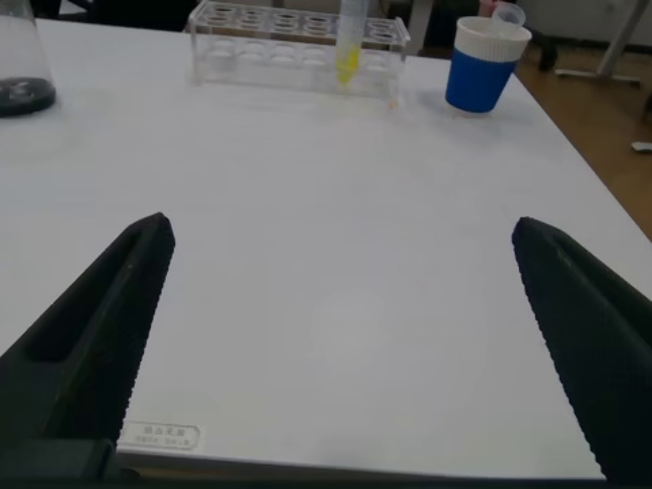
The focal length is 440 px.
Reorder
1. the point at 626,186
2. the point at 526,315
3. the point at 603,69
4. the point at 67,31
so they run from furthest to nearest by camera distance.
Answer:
the point at 603,69 → the point at 626,186 → the point at 67,31 → the point at 526,315

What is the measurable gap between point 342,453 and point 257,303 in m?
0.106

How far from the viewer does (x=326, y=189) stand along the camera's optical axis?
0.382 m

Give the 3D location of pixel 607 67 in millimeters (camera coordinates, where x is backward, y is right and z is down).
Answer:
(-2728, 1712, -1078)

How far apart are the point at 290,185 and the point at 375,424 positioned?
0.217 meters

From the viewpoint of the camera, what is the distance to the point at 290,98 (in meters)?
0.503

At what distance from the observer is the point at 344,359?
0.259 meters

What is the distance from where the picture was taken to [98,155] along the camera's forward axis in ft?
1.257

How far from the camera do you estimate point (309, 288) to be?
29.7 centimetres

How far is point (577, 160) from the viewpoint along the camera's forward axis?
0.465 m

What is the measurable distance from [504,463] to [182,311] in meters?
0.198

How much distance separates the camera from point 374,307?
291 mm

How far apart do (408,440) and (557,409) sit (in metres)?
0.092

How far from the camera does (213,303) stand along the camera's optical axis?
0.912 ft

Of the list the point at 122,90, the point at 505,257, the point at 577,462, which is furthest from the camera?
the point at 122,90

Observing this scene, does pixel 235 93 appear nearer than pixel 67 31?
Yes

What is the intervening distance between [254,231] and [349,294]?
3.53 inches

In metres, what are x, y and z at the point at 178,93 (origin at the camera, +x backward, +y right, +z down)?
(-0.487, -0.165, -0.169)

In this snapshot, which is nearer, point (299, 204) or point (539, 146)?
point (299, 204)

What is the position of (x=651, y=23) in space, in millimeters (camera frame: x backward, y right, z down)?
(-3218, 2321, -1576)

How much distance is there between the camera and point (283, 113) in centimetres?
47.6

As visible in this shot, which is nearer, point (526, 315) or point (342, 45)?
point (526, 315)

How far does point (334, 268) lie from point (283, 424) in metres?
0.120
